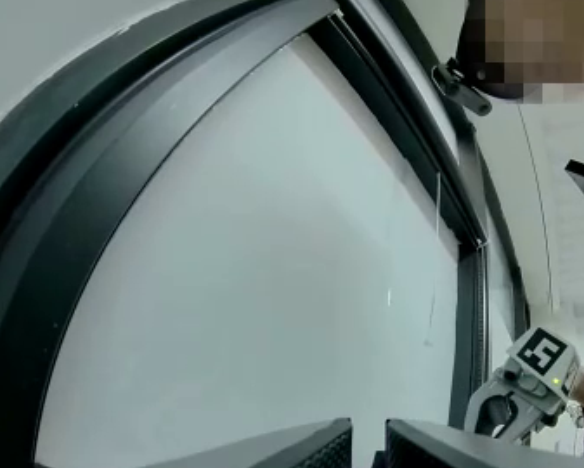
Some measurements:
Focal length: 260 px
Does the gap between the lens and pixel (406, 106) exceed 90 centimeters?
no
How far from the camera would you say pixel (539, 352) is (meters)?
I'd estimate 0.20 meters.
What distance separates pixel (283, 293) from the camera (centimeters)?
It's 34 centimeters away.
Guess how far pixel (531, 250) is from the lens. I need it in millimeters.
About 1741 millimeters from the camera.
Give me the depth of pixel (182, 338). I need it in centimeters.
Looks like 24 centimeters.
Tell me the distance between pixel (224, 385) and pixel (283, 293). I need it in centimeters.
Looks like 13 centimeters.
